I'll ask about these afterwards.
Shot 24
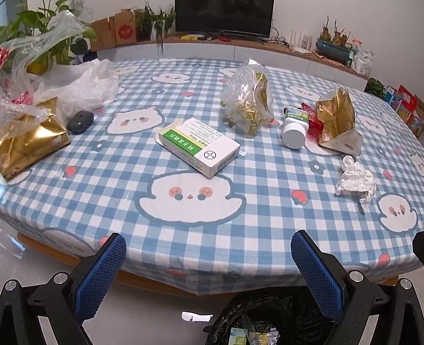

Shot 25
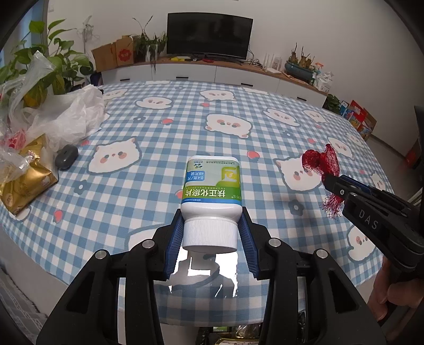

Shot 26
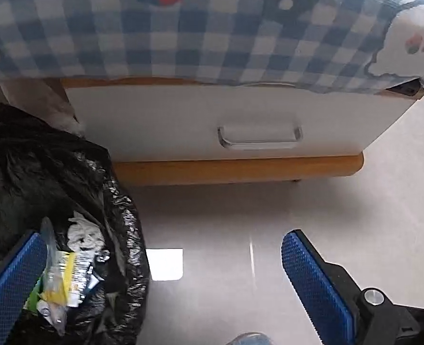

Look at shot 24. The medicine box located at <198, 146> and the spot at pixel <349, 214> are 22.6 cm apart.
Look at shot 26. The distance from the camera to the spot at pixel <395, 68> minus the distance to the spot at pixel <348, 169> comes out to -24.6 cm.
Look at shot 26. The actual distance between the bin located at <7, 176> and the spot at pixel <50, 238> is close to 15.1 cm.
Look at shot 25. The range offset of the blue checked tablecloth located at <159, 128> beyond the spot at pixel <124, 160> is 6.2 cm.
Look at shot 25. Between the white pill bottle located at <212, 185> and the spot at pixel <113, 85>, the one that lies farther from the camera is the spot at pixel <113, 85>.
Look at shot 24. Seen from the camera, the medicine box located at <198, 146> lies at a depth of 26.8 cm.
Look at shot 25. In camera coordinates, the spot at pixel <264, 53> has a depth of 116.9 cm.
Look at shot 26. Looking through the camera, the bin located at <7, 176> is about 30.0 cm away.
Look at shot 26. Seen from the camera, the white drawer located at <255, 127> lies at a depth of 32.4 cm.
